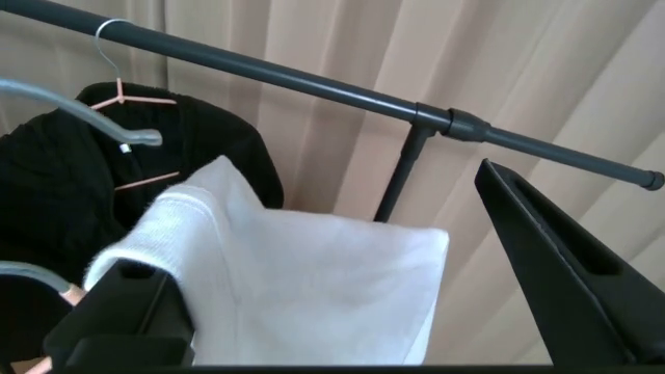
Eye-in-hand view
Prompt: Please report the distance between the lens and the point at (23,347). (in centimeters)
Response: That's 51.8 centimeters.

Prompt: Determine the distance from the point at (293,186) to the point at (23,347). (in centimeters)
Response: roughly 53.3 centimeters

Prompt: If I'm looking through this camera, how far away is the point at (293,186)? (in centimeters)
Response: 76.0 centimeters from the camera.

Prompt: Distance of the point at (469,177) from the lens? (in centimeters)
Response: Around 70.5 centimeters.

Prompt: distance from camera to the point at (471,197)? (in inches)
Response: It's about 28.9 inches away.

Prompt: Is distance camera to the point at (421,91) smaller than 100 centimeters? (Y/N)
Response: Y

